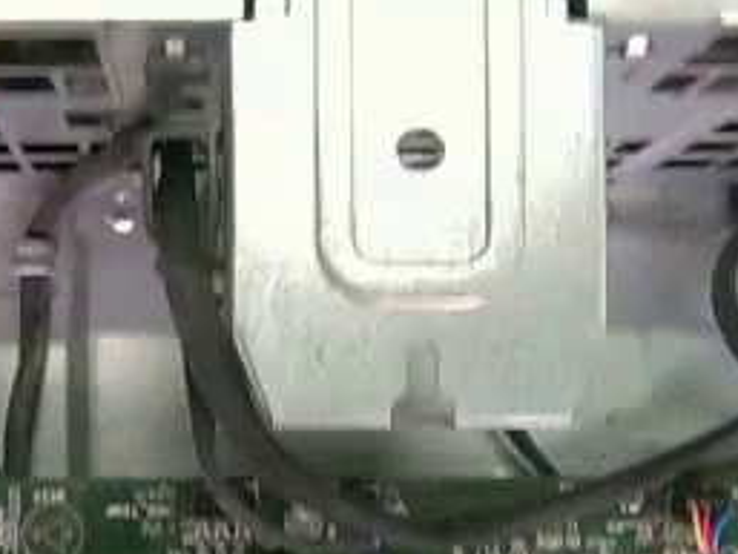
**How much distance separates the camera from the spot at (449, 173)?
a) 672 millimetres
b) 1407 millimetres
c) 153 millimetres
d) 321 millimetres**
c) 153 millimetres

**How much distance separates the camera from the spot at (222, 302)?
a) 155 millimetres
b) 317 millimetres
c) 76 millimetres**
a) 155 millimetres

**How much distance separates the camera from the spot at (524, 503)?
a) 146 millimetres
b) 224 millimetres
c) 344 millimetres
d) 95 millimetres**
b) 224 millimetres

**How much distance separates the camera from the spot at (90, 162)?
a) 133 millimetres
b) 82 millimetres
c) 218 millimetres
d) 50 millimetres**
c) 218 millimetres

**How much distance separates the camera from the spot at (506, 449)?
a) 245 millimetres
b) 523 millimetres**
a) 245 millimetres

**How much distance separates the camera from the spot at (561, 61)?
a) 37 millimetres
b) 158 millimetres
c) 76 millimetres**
b) 158 millimetres

